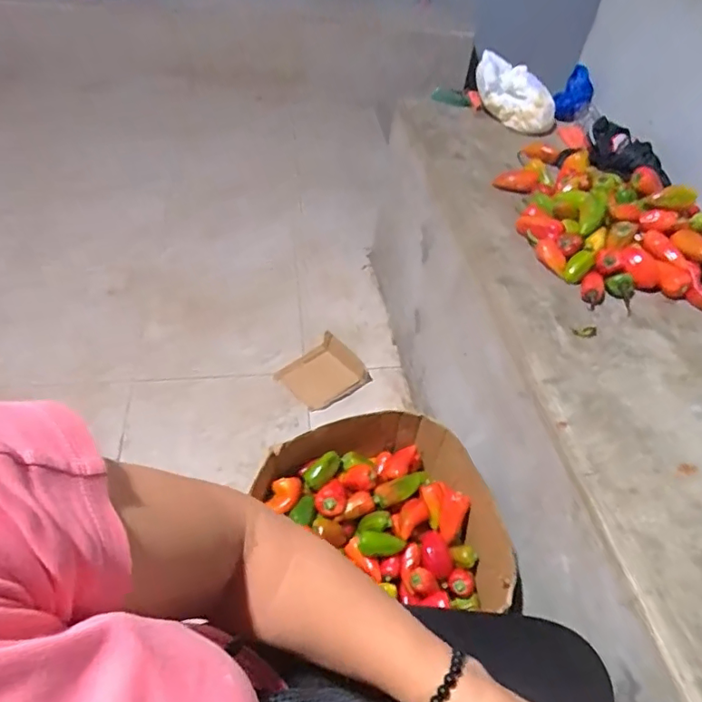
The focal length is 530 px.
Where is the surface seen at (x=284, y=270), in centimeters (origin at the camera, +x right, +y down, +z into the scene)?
(-19.2, -23.2, 153.4)

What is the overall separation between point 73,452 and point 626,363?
728 millimetres

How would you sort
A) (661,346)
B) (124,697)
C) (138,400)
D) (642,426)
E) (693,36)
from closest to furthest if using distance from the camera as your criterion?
(124,697) < (642,426) < (661,346) < (693,36) < (138,400)

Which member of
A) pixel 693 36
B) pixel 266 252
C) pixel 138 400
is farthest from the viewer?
pixel 266 252

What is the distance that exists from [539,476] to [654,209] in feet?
1.643

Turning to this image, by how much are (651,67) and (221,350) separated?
1.091 meters

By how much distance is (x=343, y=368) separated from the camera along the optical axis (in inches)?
51.70

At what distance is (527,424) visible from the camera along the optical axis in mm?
722

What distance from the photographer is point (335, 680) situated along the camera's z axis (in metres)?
0.365

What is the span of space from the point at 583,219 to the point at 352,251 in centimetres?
78.4

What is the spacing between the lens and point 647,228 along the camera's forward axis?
0.869m

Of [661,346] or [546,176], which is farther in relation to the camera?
[546,176]

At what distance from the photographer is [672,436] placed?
2.208 ft

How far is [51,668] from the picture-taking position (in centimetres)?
16.6

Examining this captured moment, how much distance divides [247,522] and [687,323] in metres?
0.771

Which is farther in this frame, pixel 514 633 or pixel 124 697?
pixel 514 633

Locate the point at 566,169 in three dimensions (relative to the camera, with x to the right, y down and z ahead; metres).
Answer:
(0.407, -0.344, 1.005)

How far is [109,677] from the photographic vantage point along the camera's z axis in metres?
0.178

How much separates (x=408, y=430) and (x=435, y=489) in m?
0.107

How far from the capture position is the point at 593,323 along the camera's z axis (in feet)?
2.592

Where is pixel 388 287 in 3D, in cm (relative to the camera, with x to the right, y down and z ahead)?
(10.1, -16.9, 142.3)

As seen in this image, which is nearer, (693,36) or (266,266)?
(693,36)

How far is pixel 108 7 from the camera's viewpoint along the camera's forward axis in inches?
75.53
